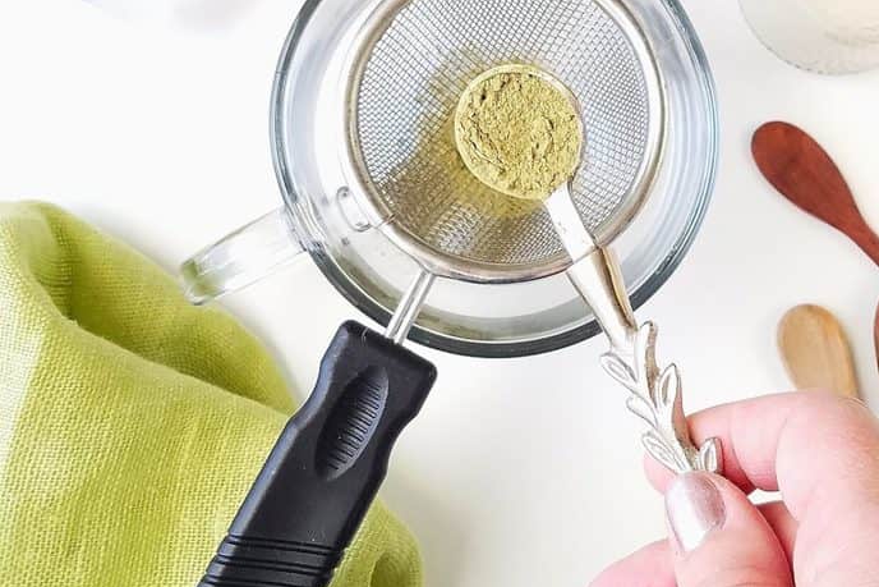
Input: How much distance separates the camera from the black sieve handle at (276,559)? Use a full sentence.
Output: Looking through the camera, the black sieve handle at (276,559) is about 36.5 centimetres away.
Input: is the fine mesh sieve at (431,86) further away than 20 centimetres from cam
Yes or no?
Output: yes
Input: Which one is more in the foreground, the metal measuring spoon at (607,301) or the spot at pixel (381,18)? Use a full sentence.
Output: Between the metal measuring spoon at (607,301) and the spot at pixel (381,18), the lens is nearest to the metal measuring spoon at (607,301).
